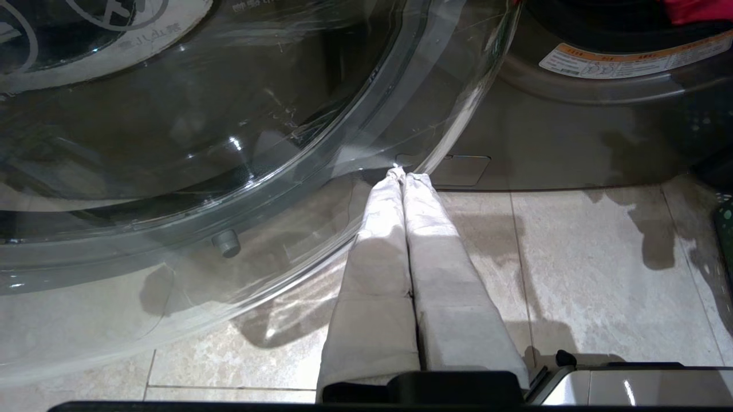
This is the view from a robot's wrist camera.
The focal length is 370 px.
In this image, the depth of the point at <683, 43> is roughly 18.7 inches.
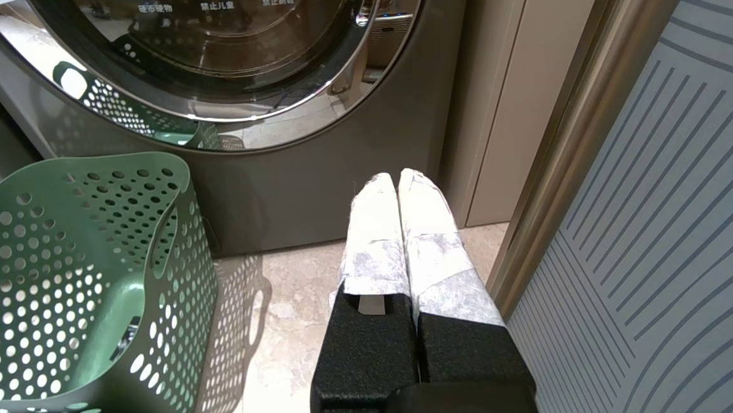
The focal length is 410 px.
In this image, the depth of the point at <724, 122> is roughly 8.9 inches.
